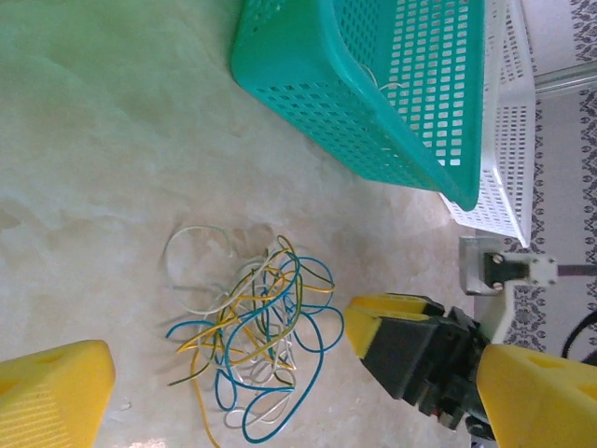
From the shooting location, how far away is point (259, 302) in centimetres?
26.3

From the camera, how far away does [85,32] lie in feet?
0.59

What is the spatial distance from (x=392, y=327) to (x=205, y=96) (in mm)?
196

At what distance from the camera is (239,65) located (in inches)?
9.37

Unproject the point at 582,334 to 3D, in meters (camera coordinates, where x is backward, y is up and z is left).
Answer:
(-0.643, -0.190, -0.514)

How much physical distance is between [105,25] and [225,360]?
0.20 meters

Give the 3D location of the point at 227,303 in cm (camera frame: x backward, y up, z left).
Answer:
(-23.2, -4.8, 4.1)

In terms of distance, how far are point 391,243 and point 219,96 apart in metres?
0.27

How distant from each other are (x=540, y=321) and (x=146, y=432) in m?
0.74

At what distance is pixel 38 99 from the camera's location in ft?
0.54

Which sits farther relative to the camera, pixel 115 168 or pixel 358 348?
pixel 358 348

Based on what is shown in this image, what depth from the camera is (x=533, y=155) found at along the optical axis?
0.59 metres

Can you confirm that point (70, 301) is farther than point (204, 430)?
No

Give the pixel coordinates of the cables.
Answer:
(252,327)

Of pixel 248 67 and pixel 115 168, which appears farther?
pixel 248 67

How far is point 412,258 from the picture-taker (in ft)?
1.57

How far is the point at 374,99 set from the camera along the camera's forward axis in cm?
18.6

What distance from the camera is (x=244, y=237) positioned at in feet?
0.84
